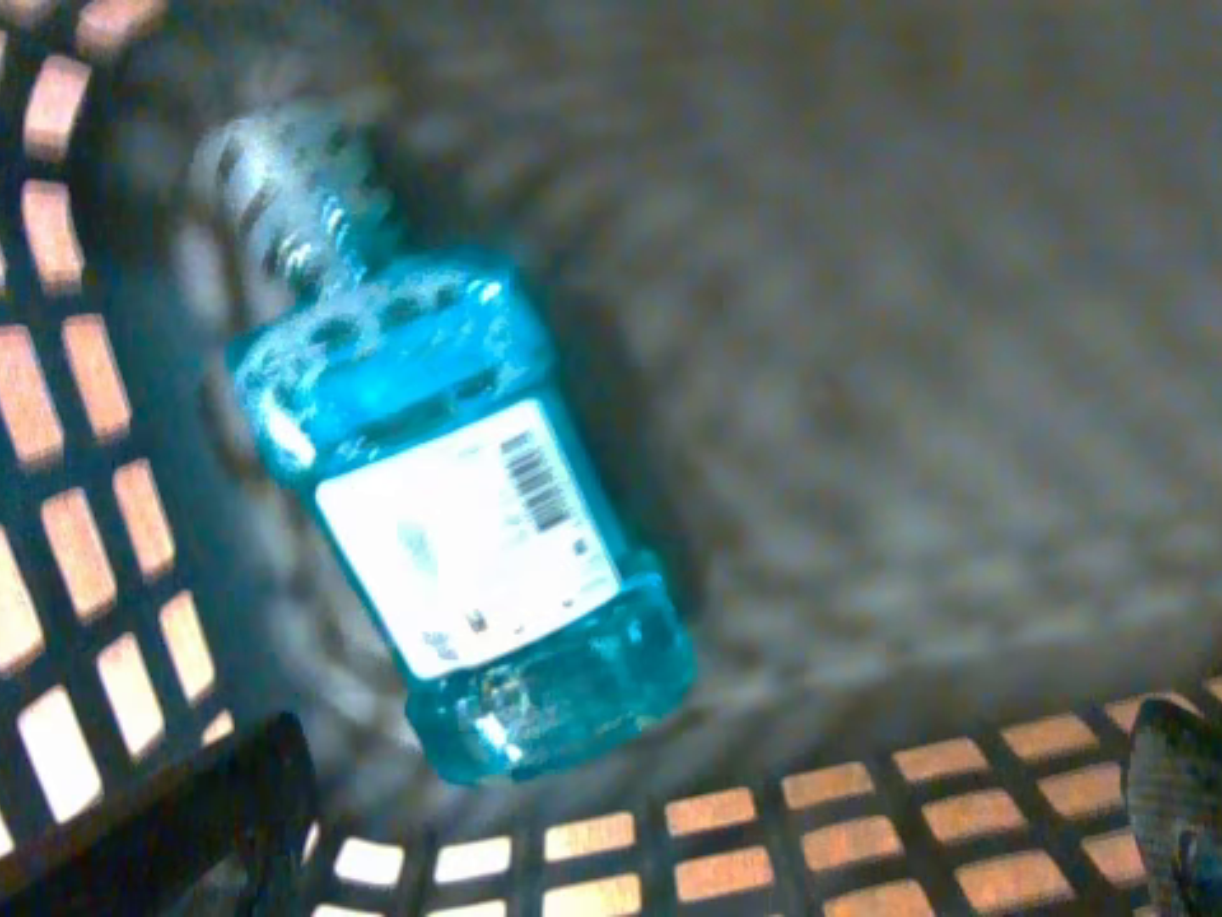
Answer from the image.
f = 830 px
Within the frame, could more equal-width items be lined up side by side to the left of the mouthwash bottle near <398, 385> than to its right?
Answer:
no
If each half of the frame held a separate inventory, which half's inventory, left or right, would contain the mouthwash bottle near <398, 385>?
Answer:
left
